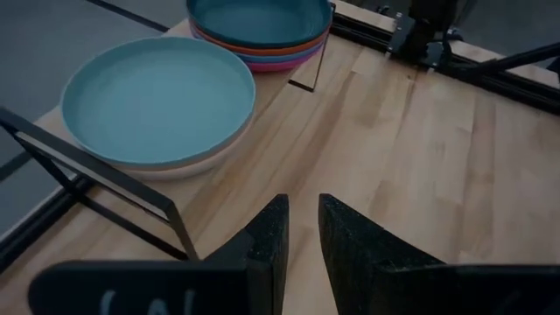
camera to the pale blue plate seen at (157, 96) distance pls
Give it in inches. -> 12.0 inches
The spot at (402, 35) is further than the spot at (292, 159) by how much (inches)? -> 7.8 inches
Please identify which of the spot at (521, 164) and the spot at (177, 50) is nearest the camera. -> the spot at (177, 50)
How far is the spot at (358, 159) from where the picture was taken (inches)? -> 19.6 inches
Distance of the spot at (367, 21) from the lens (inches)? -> 30.2 inches
